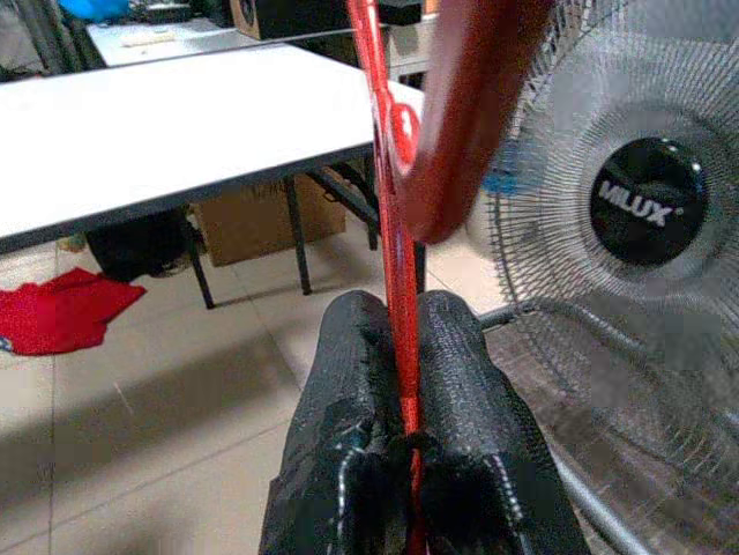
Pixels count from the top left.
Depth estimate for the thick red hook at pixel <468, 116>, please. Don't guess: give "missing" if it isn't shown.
4.9 cm
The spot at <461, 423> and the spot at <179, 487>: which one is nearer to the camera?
The spot at <461, 423>
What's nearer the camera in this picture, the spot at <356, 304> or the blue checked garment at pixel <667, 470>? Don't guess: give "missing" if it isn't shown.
missing
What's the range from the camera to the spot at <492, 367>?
6.9 cm
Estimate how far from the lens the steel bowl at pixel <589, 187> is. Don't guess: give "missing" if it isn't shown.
missing
